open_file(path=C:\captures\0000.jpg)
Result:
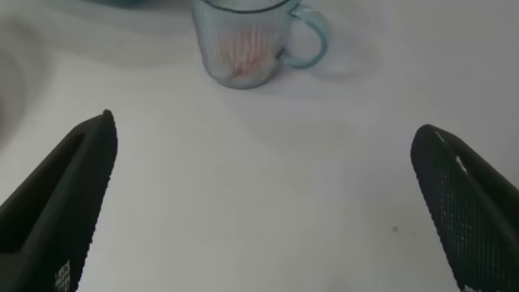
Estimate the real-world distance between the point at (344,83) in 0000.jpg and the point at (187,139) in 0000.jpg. 15.1 centimeters
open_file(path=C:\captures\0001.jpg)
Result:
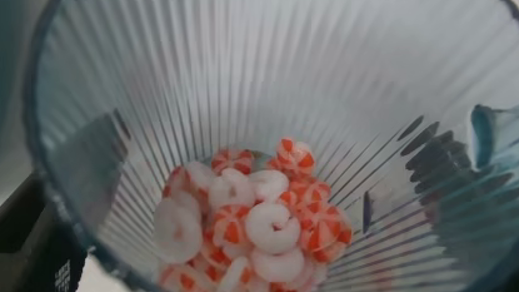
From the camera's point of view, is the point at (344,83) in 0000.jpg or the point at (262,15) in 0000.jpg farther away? the point at (344,83) in 0000.jpg
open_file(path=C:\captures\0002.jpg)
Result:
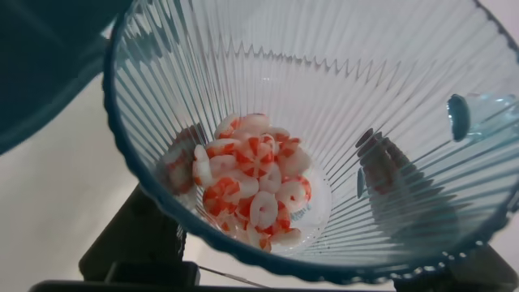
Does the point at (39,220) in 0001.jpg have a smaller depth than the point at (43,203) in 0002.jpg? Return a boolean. true
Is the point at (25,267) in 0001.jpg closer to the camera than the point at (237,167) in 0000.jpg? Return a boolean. true
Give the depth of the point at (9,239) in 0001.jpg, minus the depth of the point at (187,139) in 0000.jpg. -26.4 centimeters
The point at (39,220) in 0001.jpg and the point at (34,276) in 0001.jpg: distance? 1.4 centimeters
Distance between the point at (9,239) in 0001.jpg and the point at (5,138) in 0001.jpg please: 10.7 centimeters
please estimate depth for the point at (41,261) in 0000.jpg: 7.4 centimeters
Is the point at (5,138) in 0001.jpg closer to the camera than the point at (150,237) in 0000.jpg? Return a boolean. true
